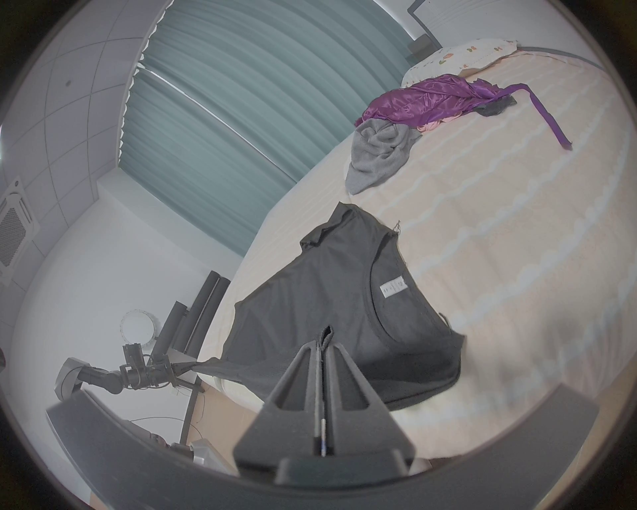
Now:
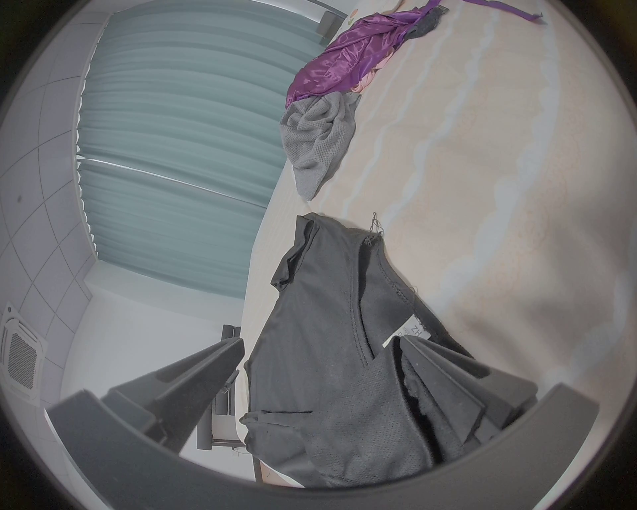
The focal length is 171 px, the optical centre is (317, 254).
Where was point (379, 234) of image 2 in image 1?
[397, 233]
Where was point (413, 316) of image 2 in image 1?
[401, 277]
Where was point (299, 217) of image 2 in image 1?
[340, 203]
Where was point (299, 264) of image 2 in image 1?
[329, 235]
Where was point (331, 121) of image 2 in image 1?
[394, 147]
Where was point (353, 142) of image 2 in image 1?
[401, 170]
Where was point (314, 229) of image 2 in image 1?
[351, 216]
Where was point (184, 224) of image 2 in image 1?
[214, 165]
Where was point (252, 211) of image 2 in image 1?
[281, 179]
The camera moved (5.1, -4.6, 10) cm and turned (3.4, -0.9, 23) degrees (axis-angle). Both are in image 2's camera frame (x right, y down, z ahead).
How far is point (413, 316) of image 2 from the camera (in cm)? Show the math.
Same point in image 1: (401, 277)
Lens distortion: too large to triangulate
Depth by eye ≈ 10.2 cm
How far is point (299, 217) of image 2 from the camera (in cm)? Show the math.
Same point in image 1: (340, 203)
Lens distortion: small
Without the rotation = (340, 203) rotated by (-3.4, 0.9, -23) degrees = (323, 208)
Parallax in x = 323 - 299 = 24 px
Pixels from centre = 323 - 317 = 6 px
Depth = (focal length · move right - pixels from centre · move ahead) / parallax = (171 · 5.1 - 6 · 10) / 24 = (872.1 - 60) / 24 = 812.1 / 24 = 33.8 cm
